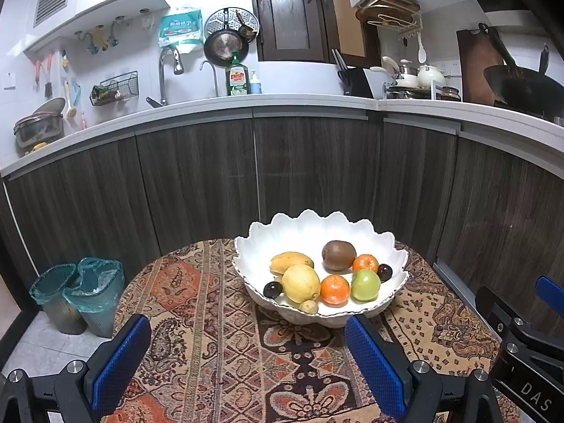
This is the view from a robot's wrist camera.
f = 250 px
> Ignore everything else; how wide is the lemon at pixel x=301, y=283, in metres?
0.051
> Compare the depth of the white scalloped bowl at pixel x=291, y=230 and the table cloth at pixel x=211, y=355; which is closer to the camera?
table cloth
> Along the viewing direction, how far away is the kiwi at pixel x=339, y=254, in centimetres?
38.8
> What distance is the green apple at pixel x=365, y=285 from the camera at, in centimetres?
32.5
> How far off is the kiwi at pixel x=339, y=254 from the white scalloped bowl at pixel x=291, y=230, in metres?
0.126
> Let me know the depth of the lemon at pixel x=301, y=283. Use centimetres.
32.8
